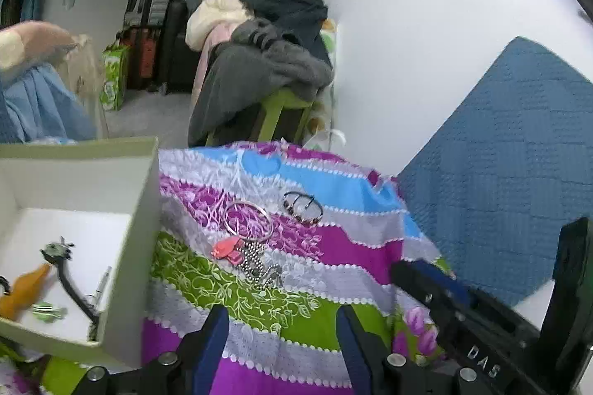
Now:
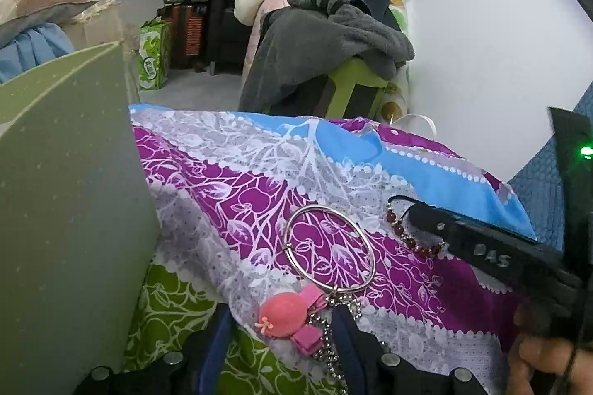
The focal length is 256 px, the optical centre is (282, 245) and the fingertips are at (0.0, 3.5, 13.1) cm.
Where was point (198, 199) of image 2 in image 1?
[180, 200]
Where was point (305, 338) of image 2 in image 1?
[233, 256]
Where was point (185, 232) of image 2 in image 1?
[175, 215]
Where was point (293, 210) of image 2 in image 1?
[227, 204]
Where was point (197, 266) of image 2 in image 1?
[180, 230]
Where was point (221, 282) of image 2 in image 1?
[191, 236]
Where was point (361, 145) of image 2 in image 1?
[269, 164]
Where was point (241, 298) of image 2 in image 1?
[203, 243]
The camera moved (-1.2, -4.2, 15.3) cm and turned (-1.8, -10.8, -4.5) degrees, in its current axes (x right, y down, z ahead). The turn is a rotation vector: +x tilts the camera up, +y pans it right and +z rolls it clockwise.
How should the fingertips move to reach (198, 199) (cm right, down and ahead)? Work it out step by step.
In image 1: (180, 200)
Lens distortion: too large to triangulate
Depth by eye ≈ 14.2 cm
Right of the camera ≈ -4.9 cm
Down from the camera ≈ -2.7 cm
Offset = (right, down, depth) - fingertips = (-4.9, -2.7, 14.2) - (0.0, 3.5, 13.1) = (-4.9, -6.2, 1.1) cm
Would closing now pinch that exact spot? no
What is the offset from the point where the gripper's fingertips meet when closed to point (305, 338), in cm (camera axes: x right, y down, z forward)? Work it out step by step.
In image 1: (233, 256)
Lens distortion: small
Without the rotation = (233, 256) rotated by (1.8, 10.8, 4.5) degrees = (281, 246)
Disparity in y = 246 - 338 = -92 px
Pixels from centre = 246 - 245 = 1 px
Depth = (focal length * move down - pixels from centre * move ahead) / disparity = (256 * (-4.2) - 1 * 15.3) / (-92) = (-1075.2 - 15.3) / (-92) = -1090.5 / (-92) = 11.9 cm
Right of the camera ≈ 1.1 cm
Down from the camera ≈ 4.6 cm
Offset = (right, down, depth) - fingertips = (1.1, 4.6, 11.9) - (0.0, 3.5, 13.1) = (1.1, 1.1, -1.2) cm
Would closing now pinch that exact spot? yes
